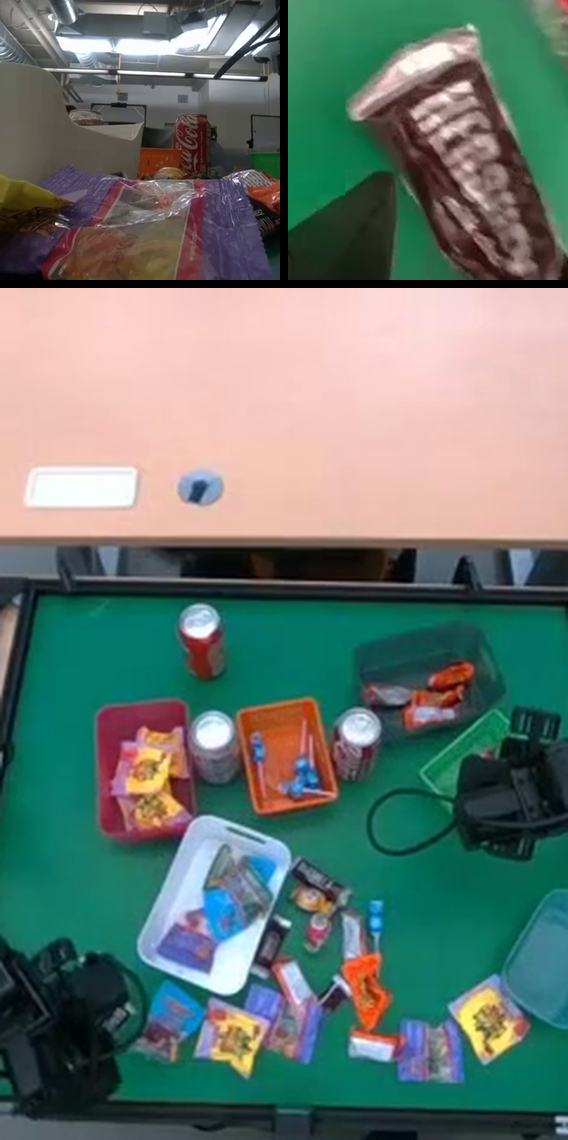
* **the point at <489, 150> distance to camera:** 11.4cm.
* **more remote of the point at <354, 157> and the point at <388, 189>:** The point at <354, 157>.
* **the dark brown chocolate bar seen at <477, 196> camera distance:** 11.3cm.
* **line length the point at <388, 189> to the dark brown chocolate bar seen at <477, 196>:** 2.4cm.
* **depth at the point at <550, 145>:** 12.8cm.
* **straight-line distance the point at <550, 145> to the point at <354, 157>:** 4.5cm.
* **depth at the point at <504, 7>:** 12.1cm.
